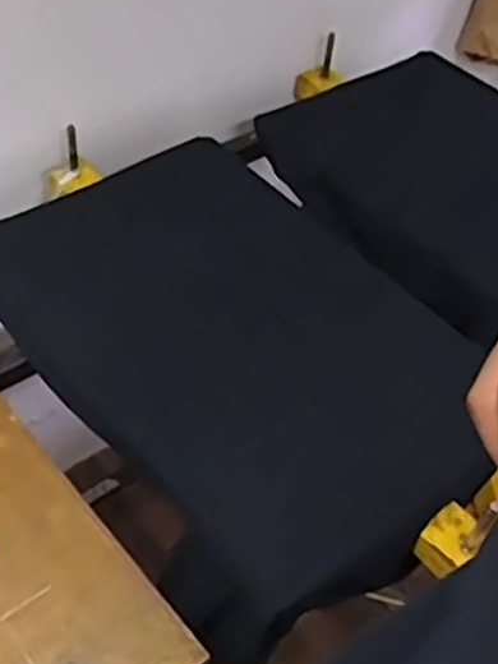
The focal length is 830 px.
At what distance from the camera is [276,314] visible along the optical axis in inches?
35.61

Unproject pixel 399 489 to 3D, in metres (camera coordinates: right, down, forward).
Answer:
(0.160, 0.168, 0.880)

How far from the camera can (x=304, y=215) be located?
115.1 centimetres

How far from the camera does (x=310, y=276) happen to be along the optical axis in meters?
1.150

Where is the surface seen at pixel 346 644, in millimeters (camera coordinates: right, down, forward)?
(170, 544, 1425)

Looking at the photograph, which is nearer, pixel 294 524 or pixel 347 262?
pixel 294 524

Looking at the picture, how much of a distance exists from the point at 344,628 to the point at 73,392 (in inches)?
30.04

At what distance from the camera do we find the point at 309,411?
0.901m

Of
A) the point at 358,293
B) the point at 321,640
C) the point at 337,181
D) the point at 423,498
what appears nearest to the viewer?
the point at 423,498

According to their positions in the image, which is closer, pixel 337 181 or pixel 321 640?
pixel 337 181

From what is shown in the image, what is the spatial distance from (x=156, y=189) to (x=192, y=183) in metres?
0.053

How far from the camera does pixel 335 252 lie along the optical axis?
1.131m

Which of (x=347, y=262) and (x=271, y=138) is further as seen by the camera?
(x=271, y=138)

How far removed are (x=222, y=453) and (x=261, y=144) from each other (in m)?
0.553

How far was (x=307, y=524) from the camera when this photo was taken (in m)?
0.904

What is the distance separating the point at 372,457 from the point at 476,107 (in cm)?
62.6

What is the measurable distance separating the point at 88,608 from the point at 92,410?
0.276 meters

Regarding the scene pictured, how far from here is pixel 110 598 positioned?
2.418 feet

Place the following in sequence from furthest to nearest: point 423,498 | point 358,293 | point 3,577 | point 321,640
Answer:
point 321,640, point 358,293, point 423,498, point 3,577

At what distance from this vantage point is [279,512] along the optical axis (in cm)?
91.0

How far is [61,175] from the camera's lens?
3.786 ft

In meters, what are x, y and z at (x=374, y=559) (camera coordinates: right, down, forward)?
(0.136, 0.246, 0.888)

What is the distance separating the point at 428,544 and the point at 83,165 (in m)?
0.687
